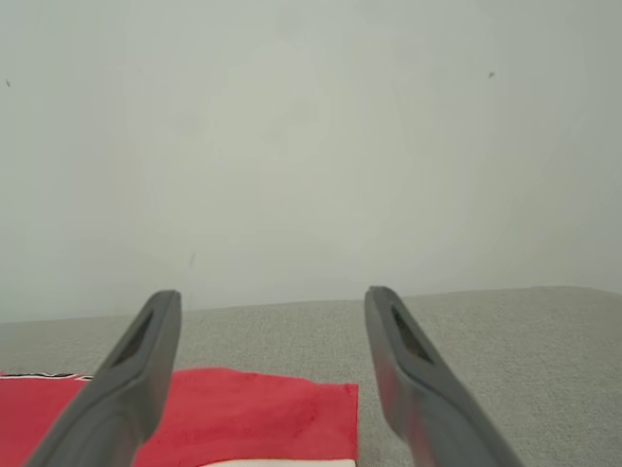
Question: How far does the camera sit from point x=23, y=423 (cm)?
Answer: 24.5 centimetres

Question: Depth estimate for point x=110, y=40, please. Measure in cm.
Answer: 56.6 centimetres

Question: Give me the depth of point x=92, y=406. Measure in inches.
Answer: 2.9 inches

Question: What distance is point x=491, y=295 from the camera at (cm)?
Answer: 48.5 centimetres

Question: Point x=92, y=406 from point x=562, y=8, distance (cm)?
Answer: 64.1 centimetres

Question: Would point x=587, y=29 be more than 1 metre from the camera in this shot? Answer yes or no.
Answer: no

